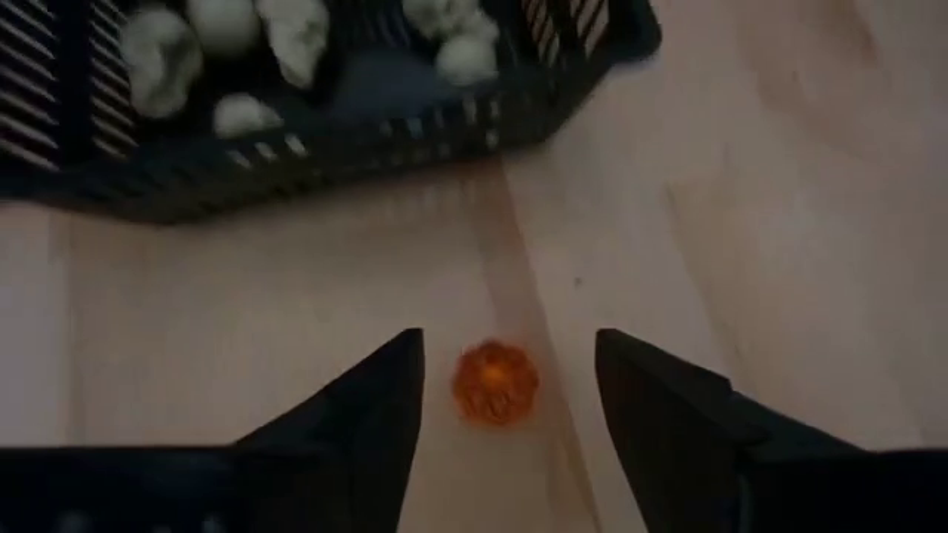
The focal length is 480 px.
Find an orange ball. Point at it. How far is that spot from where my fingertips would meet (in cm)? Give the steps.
Where the fingertips would meet: at (521, 354), depth: about 11.0 cm
Orange ball: at (495, 385), depth: about 13.4 cm
Forward = object depth - fingertip depth = 13.4 - 11.0 = 2.4 cm
Right of the fingertips: about -0.5 cm
Down from the fingertips: about 1.3 cm
Straight-line distance = sqrt(forward^2 + right^2 + down^2) = sqrt(2.4^2 + (-0.5)^2 + 1.3^2) = 2.8 cm
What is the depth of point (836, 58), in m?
0.17
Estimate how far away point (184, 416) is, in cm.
13.6
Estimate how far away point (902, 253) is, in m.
0.15
